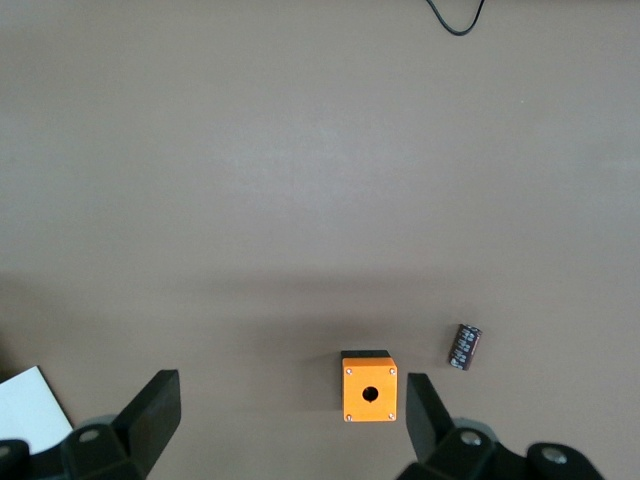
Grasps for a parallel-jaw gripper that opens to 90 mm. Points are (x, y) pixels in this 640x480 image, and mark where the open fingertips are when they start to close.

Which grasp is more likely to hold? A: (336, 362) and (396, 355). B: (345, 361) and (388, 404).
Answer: A

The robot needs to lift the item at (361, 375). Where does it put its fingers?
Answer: [[335, 385], [398, 383]]

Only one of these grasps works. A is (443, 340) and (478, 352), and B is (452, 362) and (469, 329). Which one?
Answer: A

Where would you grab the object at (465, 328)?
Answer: [[451, 369], [473, 319]]

